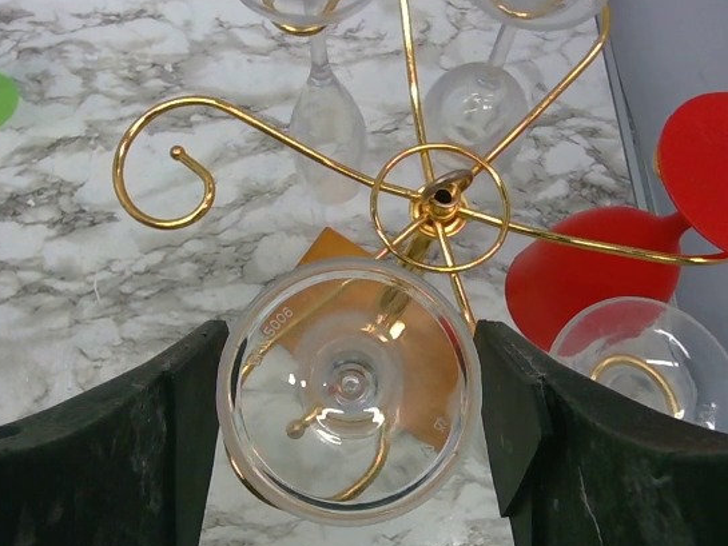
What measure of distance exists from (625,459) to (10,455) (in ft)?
0.24

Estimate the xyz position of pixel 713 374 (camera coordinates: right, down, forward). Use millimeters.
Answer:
(119, 35, 174)

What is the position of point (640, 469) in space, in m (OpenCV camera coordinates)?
(0.032, 0.023, 0.060)

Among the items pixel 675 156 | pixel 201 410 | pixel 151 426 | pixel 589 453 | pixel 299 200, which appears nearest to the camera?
pixel 589 453

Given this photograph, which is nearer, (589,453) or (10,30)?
(589,453)

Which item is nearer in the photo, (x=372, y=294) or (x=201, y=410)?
(x=201, y=410)

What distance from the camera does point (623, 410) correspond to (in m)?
0.08

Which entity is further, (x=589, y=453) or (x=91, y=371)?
(x=91, y=371)

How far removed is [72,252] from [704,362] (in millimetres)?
540

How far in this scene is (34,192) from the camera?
54.2cm

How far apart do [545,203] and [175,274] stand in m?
0.39

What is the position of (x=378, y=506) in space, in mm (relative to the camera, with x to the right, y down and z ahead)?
(4, 62, 140)

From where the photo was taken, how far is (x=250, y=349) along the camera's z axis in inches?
5.70

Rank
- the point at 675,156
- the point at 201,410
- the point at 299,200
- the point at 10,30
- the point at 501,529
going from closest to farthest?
1. the point at 201,410
2. the point at 675,156
3. the point at 501,529
4. the point at 299,200
5. the point at 10,30

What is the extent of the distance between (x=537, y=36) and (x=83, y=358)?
61.2 centimetres

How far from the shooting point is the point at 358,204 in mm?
554

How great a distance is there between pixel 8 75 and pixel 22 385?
0.34m

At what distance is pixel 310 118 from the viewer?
1.047 ft

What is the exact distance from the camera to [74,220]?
536 millimetres

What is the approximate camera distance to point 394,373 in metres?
0.15

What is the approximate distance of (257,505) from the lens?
18.69 inches

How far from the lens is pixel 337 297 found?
5.99 inches

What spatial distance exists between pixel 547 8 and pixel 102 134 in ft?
1.63
